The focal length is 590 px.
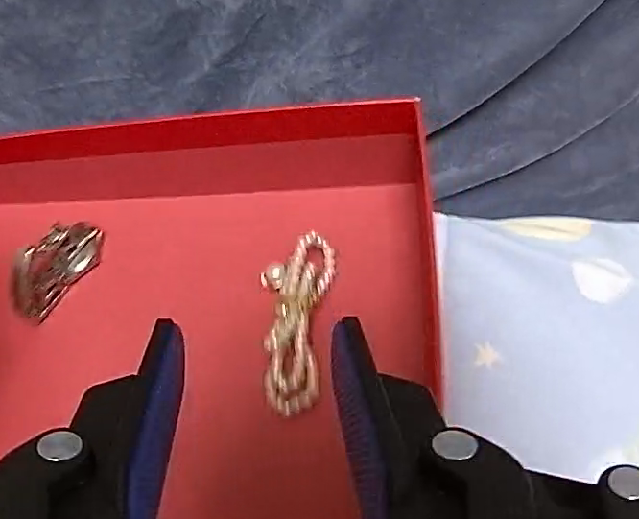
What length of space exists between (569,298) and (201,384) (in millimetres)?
143

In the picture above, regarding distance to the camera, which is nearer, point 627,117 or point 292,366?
point 292,366

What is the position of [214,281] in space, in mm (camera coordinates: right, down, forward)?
(-43, 9, 242)

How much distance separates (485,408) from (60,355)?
171mm

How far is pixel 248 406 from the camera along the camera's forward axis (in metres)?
0.213

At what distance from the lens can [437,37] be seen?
60.0 centimetres

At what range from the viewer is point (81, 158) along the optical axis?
0.811 ft

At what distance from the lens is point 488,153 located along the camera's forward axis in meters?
0.665

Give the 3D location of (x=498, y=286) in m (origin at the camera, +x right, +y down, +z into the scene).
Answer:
(0.068, 0.011, 0.219)

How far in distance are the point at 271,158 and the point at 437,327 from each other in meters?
0.111

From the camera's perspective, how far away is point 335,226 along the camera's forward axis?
9.70 inches

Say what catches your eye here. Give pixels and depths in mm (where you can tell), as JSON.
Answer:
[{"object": "red tray", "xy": [158, 143], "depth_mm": 238}, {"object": "silver watch", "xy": [55, 270], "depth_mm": 241}, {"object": "pearl necklace", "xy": [297, 320]}]

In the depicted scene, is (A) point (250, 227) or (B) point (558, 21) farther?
(B) point (558, 21)

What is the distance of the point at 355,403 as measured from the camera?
10.3 centimetres

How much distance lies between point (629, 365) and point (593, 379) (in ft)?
0.051

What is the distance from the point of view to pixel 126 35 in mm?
682

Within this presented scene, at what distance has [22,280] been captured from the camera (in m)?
0.232

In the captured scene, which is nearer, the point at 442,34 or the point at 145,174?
the point at 145,174
